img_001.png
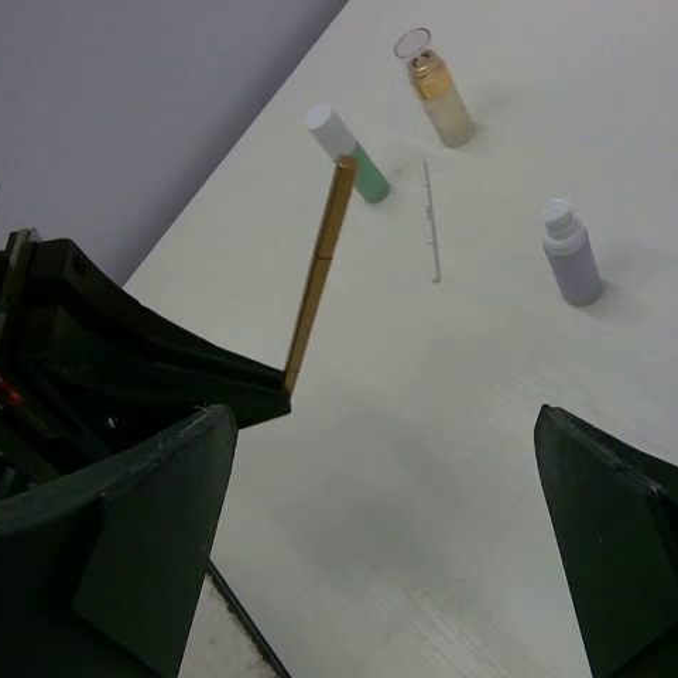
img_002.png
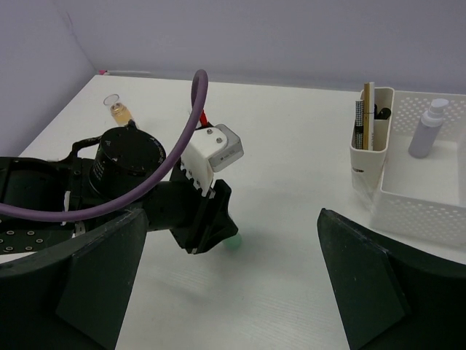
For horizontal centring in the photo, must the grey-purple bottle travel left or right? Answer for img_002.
left
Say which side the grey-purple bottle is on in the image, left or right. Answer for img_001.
right
